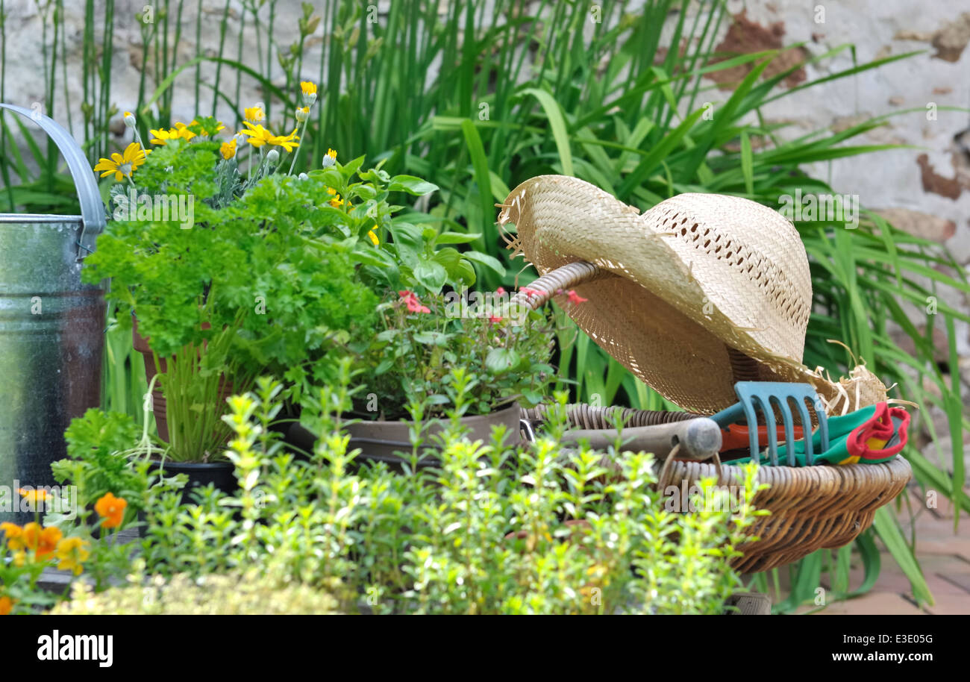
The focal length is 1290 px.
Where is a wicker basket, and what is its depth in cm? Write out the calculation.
Location: (786, 492)
Edges: (513, 300), (856, 536)
Size in the image = √((856 − 513)² + (536 − 300)²) = 416 px
Real size ≈ 35.2 cm
Depth = focal length × real size / size in the image = 1290 × 35.2 / 416 = 109.2 cm
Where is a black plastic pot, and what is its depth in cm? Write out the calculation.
Location: (398, 436)
Edges: (288, 442), (517, 425)
Size in the image = √((517 − 288)² + (442 − 425)²) = 230 px
Real size ≈ 18.0 cm
Depth = focal length × real size / size in the image = 1290 × 18.0 / 230 = 101.0 cm
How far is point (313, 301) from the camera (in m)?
0.962
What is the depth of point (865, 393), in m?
1.287
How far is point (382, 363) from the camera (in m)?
1.026
